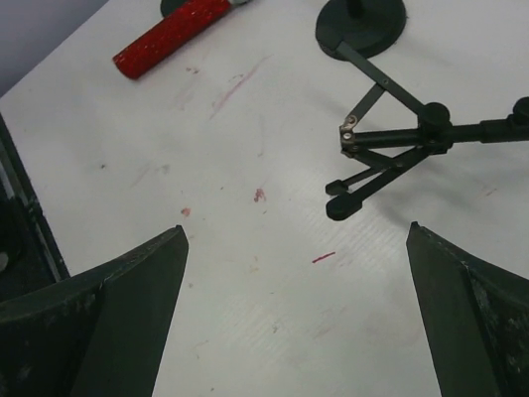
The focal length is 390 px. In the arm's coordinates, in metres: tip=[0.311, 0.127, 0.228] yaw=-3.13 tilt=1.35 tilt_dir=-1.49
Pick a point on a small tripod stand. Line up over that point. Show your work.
Small tripod stand: at (436, 135)
Where the gripper would land: (382, 314)
Offset right in the picture ≈ 0.064 m
Offset up in the picture ≈ 0.114 m
Picture right, in the arm's axes = (cos(yaw), sin(yaw)) = (cos(-3.13), sin(-3.13)) = (-1.000, -0.012)
Picture up, in the arm's axes = (-sin(yaw), cos(yaw)) = (0.012, -1.000)
Move = offset right × picture right + offset up × picture up = 0.064 × (-1.000, -0.012) + 0.114 × (0.012, -1.000) = (-0.063, -0.115) m
New position = tip + move = (0.311, 0.127) + (-0.063, -0.115) = (0.248, 0.012) m
Distance to move = √((-0.063)² + (-0.115)²) = 0.131 m
Lined up before moving (within 0.02 m)? 0.131 ≥ 0.02, so no
